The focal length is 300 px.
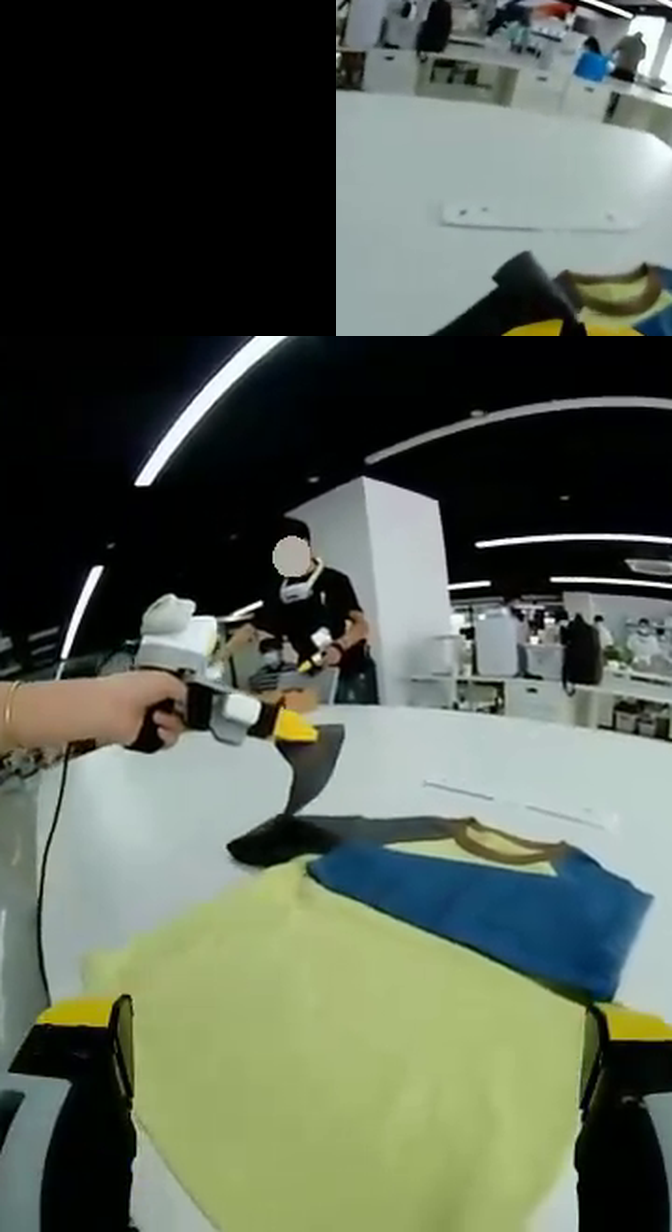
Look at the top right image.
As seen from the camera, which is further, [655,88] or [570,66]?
[655,88]

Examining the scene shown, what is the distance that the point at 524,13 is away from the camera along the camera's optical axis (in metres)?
5.292

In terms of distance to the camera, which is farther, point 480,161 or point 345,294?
point 480,161

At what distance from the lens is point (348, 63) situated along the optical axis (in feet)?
6.662

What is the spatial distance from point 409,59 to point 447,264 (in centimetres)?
188.6

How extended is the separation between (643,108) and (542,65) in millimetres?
1381

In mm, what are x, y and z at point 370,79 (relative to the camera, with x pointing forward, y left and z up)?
(1871, 955, 620)

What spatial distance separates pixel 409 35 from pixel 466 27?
352.5 centimetres

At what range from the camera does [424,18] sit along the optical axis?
1.832m

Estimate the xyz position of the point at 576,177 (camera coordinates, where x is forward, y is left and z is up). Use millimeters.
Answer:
(572, -141, -17)

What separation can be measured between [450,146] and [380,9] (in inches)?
67.85

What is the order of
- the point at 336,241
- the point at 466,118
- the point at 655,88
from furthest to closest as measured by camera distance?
the point at 655,88, the point at 466,118, the point at 336,241

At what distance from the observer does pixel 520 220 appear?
0.413 metres

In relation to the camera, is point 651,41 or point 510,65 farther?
point 651,41

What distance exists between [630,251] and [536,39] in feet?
16.292

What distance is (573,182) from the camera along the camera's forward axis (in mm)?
550

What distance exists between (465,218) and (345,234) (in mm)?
164

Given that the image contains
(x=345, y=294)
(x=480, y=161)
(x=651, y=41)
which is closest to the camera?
(x=345, y=294)

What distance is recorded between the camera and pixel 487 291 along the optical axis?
0.948ft

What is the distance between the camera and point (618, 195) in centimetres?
53.4

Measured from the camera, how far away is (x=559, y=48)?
7.090ft

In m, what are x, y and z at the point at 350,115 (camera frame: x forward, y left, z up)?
(0.688, 0.400, 0.139)

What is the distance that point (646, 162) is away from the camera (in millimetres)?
737
